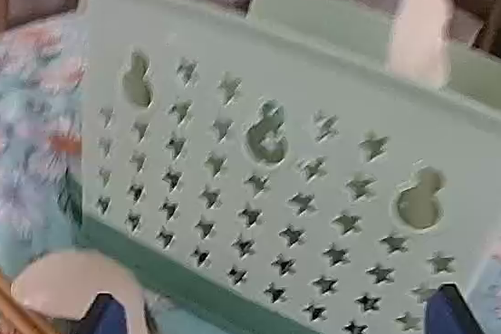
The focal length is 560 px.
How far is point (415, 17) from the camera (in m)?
0.18
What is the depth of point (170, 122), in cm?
21.5
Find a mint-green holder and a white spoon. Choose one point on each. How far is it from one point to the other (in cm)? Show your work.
Mint-green holder: at (260, 171), depth ≈ 20.6 cm
White spoon: at (63, 281), depth ≈ 21.8 cm
Offset in the image plane ≈ 9.4 cm
Depth offset = 21.8 - 20.6 = 1.2 cm
Distance = sqrt(offset in the image plane^2 + depth offset^2) = sqrt(9.4^2 + 1.2^2) = 9.5 cm
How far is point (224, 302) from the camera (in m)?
0.24
